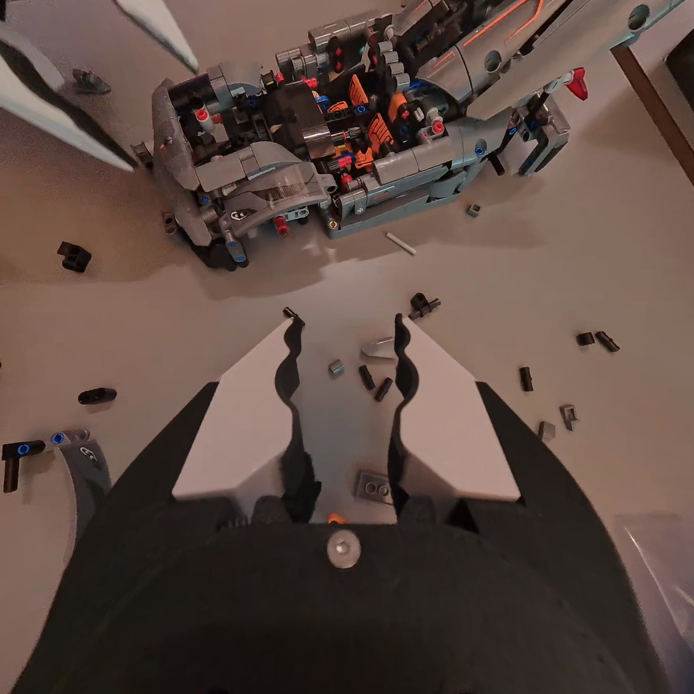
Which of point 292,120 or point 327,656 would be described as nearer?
point 327,656

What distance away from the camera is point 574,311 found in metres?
0.208

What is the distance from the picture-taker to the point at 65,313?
17.9 cm

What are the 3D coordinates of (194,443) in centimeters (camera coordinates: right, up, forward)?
(-3.8, -2.4, 7.2)

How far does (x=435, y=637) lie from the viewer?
0.132 ft

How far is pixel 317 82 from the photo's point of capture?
0.652 feet

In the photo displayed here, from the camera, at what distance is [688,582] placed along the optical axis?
15.9 centimetres

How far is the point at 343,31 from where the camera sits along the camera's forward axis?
0.183m

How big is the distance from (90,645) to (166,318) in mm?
175

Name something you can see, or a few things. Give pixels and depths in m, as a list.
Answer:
- counter [526, 292]: 0.208 m

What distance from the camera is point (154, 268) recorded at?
19.0cm

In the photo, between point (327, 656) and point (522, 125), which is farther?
point (522, 125)

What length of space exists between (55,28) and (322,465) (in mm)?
375

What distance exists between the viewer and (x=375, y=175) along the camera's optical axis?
172mm

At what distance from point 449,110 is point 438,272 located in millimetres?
95

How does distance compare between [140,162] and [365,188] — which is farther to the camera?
[140,162]

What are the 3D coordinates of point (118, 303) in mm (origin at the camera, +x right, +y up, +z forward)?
(-144, 27, 184)

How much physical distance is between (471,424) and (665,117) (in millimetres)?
370
